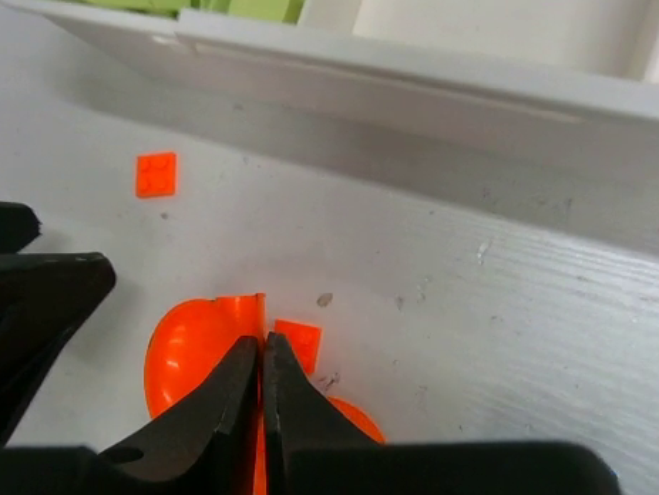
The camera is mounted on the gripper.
Which lies at a shorter distance from the camera: the tray at (x=423, y=78) or the spot at pixel (x=535, y=374)?
The nearer one is the tray at (x=423, y=78).

What's the camera depth reading for the spot at pixel (x=515, y=249)? Answer in mm.
The depth is 173 millimeters.

Depth reading at the spot at pixel (x=340, y=249)? Answer in mm.
The depth is 188 millimeters.

For this image, determine the depth of the spot at pixel (x=235, y=56). Answer in mm.
Estimated at 149 millimeters.

In this image, which is closer: the spot at pixel (x=255, y=390) or the spot at pixel (x=534, y=337)?
The spot at pixel (x=255, y=390) is closer.

How far are the tray at (x=423, y=78) and the spot at pixel (x=160, y=423) from each other? Answer in mm.
I get 89 millimeters.

What is the depth value of the spot at pixel (x=160, y=423)? Answer in mm.
The spot at pixel (x=160, y=423) sits about 84 millimeters away.

how far apart the spot at pixel (x=235, y=56) and the spot at pixel (x=515, y=249)
Answer in mm.
Around 98 millimeters.

